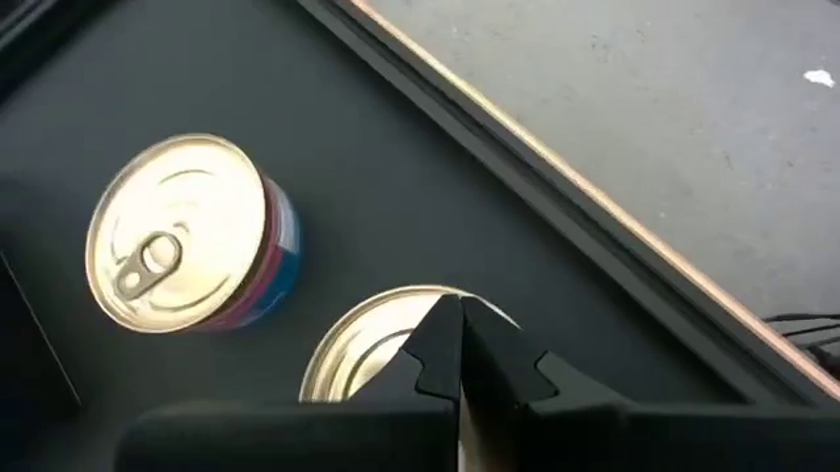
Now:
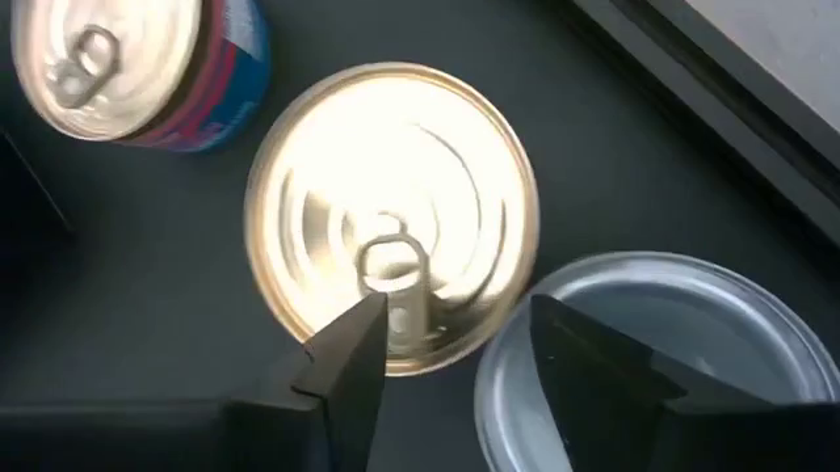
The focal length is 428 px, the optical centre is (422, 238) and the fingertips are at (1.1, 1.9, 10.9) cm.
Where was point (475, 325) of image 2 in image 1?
out of view
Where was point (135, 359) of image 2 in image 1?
out of view
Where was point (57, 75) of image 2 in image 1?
[119, 271]
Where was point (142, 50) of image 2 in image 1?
[204, 254]
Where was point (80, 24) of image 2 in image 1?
[149, 229]
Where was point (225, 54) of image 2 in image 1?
[275, 256]
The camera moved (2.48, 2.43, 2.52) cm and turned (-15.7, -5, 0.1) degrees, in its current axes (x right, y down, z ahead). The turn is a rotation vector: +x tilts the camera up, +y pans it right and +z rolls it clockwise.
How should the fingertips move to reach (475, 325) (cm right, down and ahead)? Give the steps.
Match in image 1: out of view, so can't triangulate
Depth: about 11.1 cm
Right of the camera = (x - centre x) * depth / focal length = (475 - 422) * 11.1 / 428 = 1.4 cm
Down from the camera = (y - centre y) * depth / focal length = (325 - 238) * 11.1 / 428 = 2.3 cm
From the fingertips = (right, down, depth) - fingertips = (1.4, 2.3, 11.1) - (1.1, 1.9, 10.9) = (0.3, 0.4, 0.2) cm
Between the fingers? yes
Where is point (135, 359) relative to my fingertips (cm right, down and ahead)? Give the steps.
Match in image 1: out of view, so can't triangulate
Depth: about 19.8 cm
Right of the camera: about -13.4 cm
Down from the camera: about 5.7 cm
From the fingertips = (right, down, depth) - fingertips = (-13.4, 5.7, 19.8) - (1.1, 1.9, 10.9) = (-14.5, 3.8, 8.9) cm
Between the fingers? no
